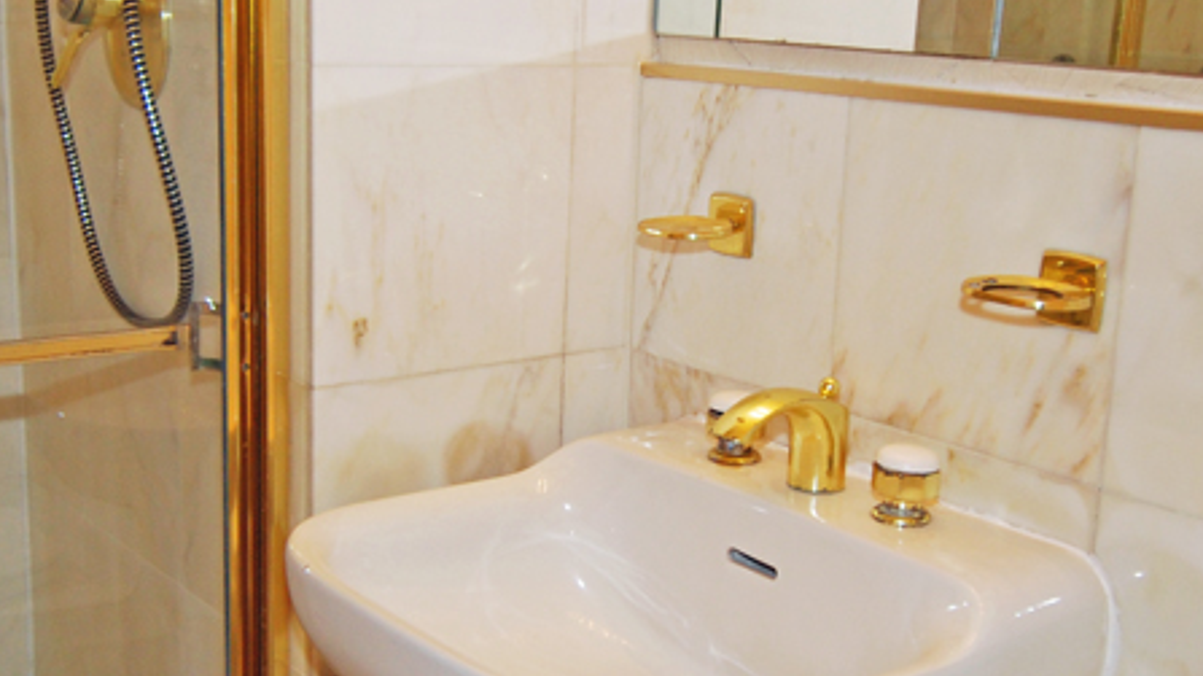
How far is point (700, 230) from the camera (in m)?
1.599
